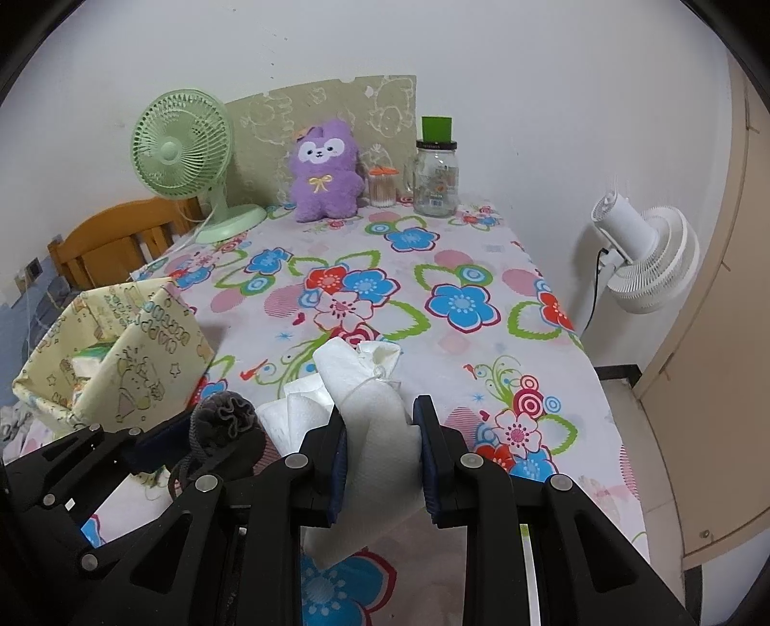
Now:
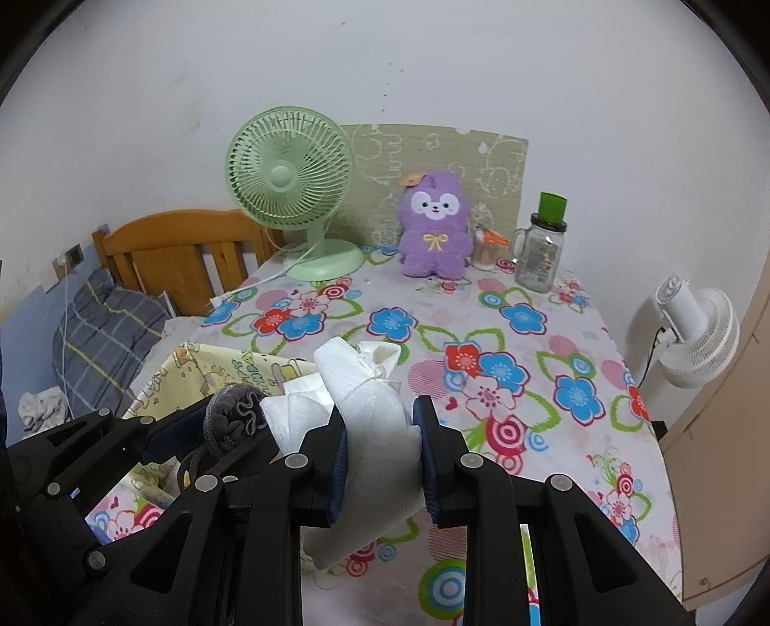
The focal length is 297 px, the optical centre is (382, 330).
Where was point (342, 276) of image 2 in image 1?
[241, 233]
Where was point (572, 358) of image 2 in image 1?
[463, 268]
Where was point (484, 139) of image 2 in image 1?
[370, 83]
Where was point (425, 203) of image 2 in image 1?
[310, 151]
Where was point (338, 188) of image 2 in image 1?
[218, 150]
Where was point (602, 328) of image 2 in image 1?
[513, 242]
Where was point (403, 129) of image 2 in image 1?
[291, 90]
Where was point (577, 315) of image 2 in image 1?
[481, 233]
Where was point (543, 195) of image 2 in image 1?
[425, 119]
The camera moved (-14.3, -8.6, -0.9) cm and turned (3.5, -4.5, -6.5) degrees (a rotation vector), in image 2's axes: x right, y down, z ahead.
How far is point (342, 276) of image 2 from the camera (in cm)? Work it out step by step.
Same point in image 1: (241, 233)
Lens distortion: too large to triangulate
Depth ≈ 57.0 cm
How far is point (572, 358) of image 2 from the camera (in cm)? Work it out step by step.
Same point in image 1: (463, 268)
Lens distortion: too large to triangulate
Depth ≈ 37.7 cm
